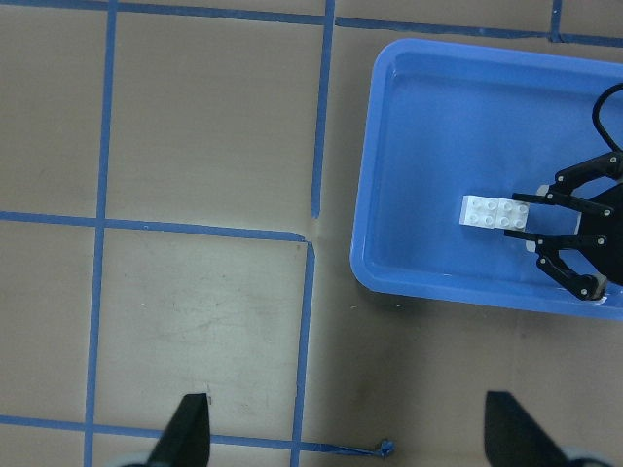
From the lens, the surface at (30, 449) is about 53.1 cm away.
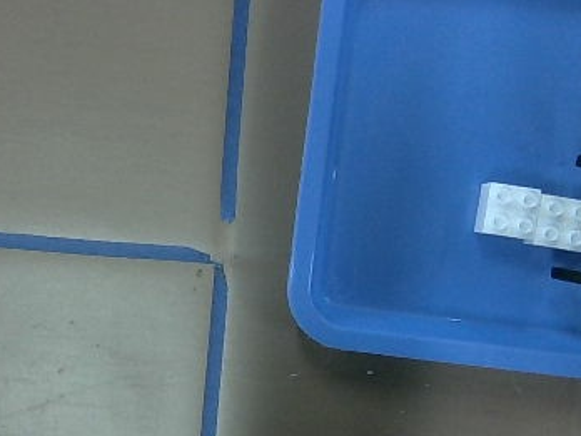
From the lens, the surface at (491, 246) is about 51.8 cm away.
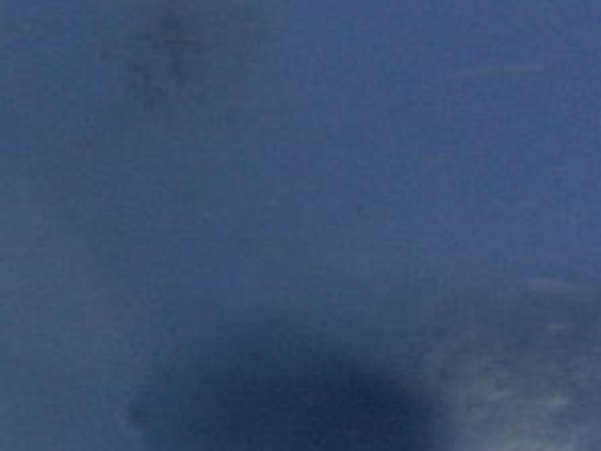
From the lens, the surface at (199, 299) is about 16.4 cm away.
